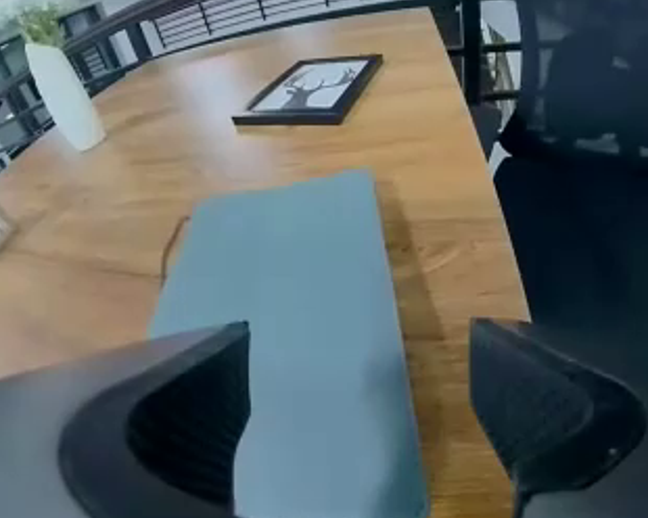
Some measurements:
In this picture, how far from the camera is the point at <496, 393>? Measure in centimeters. Format: JSON -> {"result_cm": 7.5}
depth of the wooden table seen at <130, 209>
Measure in centimeters. Format: JSON -> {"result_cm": 31.7}
Farther one, the point at <243, 387> or the point at <337, 356>? Format: JSON -> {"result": "point at <337, 356>"}
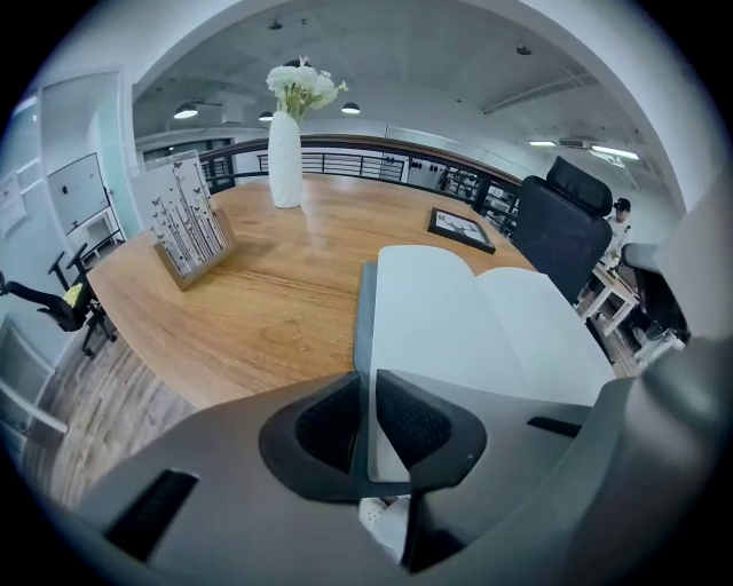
In this picture, how far from the camera is the notebook seen at <458, 333>? Measure in centimeters. Format: JSON -> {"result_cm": 14.5}
depth of the point at <213, 234>
Measure in centimeters. Format: JSON -> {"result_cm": 17.9}
Farther one, the point at <209, 236> or the point at <427, 167>? Format: JSON -> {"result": "point at <427, 167>"}
